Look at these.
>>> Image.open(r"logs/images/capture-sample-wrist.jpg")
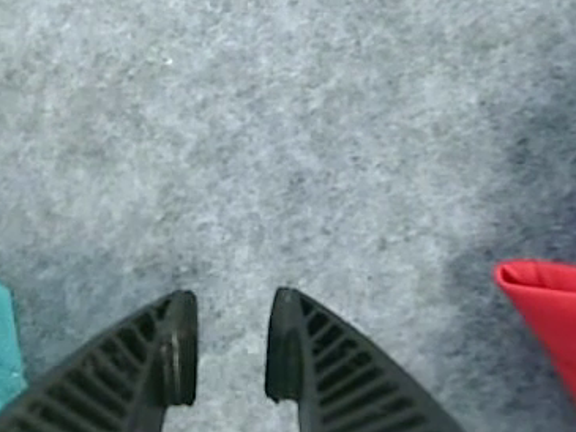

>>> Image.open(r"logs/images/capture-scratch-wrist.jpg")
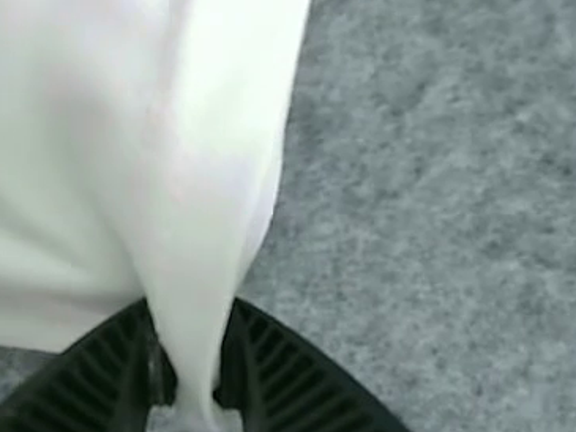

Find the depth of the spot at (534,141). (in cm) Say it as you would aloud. Fourteen centimetres.
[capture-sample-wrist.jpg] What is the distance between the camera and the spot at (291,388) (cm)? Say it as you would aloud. Eleven centimetres.
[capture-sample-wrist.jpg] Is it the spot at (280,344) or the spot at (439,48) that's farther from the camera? The spot at (439,48).
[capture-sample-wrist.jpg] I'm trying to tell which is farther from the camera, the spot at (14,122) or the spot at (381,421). The spot at (14,122).
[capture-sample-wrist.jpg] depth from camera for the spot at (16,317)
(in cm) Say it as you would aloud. Seventeen centimetres.
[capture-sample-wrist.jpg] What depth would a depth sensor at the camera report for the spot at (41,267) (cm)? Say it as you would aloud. Seventeen centimetres.
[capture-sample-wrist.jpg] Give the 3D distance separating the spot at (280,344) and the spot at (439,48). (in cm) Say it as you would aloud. Eight centimetres.
